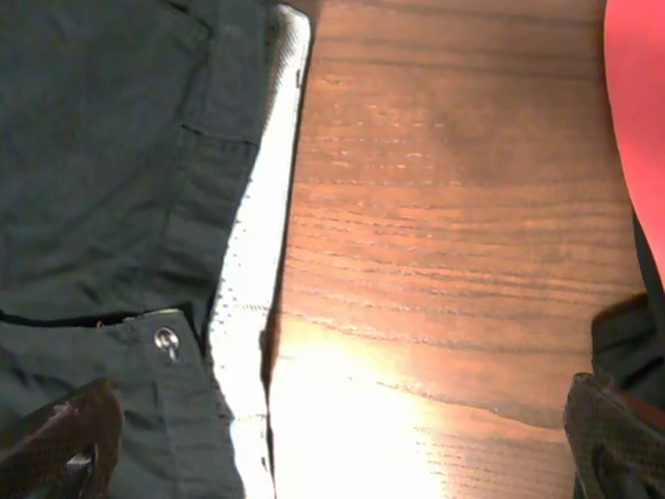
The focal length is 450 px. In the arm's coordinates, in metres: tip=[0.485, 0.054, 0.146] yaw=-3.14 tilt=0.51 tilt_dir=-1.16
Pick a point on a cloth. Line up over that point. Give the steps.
Cloth: at (658, 29)
Going straight down, the gripper lands at: (402, 321)
Error right in the picture ≈ 0.117 m
Error up in the picture ≈ 0.138 m
Picture right, in the arm's axes = (cos(yaw), sin(yaw)) = (cos(-3.14), sin(-3.14)) = (-1.000, -0.002)
Picture up, in the arm's axes = (-sin(yaw), cos(yaw)) = (0.002, -1.000)
Move = error right × picture right + error up × picture up = 0.117 × (-1.000, -0.002) + 0.138 × (0.002, -1.000) = (-0.117, -0.138) m
Goal = tip + move = (0.485, 0.054) + (-0.117, -0.138) = (0.368, -0.084) m
Length of the move = √((-0.117)² + (-0.138)²) = 0.181 m
Lined up before moving (within 0.02 m)? 0.181 ≥ 0.02, so no
